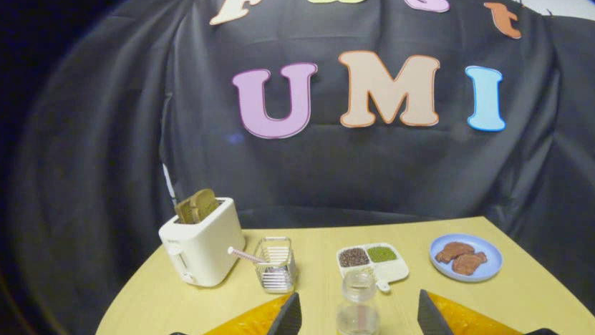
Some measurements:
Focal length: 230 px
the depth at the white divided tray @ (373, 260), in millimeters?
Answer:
Along the camera's viewing axis, the white divided tray @ (373, 260) is 469 mm out.
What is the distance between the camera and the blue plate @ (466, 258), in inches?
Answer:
The camera is separated from the blue plate @ (466, 258) by 15.9 in.
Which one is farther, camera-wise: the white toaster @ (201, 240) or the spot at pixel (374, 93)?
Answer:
Seen from the camera, of the white toaster @ (201, 240) and the spot at pixel (374, 93) the further one is the spot at pixel (374, 93).
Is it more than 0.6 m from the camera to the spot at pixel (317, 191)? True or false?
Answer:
true
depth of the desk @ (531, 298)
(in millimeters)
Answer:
Relative to the camera, the desk @ (531, 298) sits at a depth of 215 mm.
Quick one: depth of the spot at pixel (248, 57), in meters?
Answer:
The distance from the camera to the spot at pixel (248, 57) is 0.762 m.
